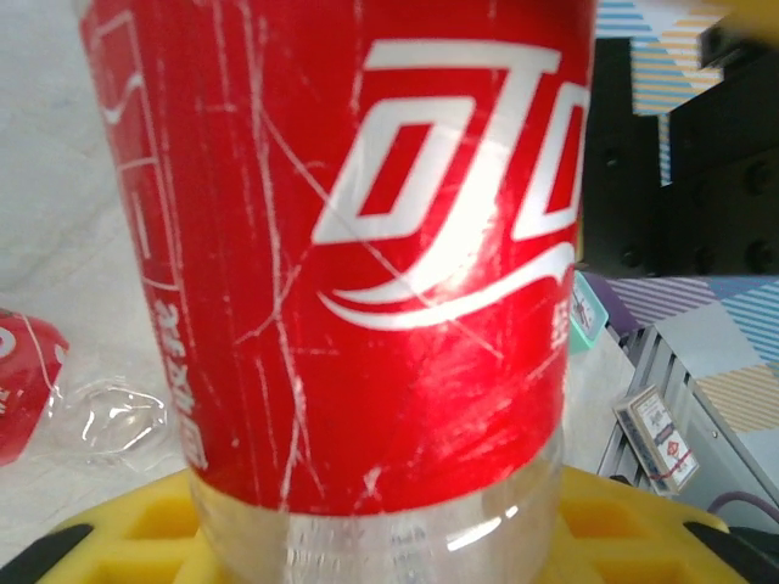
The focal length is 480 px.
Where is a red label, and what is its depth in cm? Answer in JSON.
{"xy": [349, 173], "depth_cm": 4.5}
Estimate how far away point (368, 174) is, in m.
0.045
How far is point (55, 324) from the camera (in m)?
0.232
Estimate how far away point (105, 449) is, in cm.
22.5
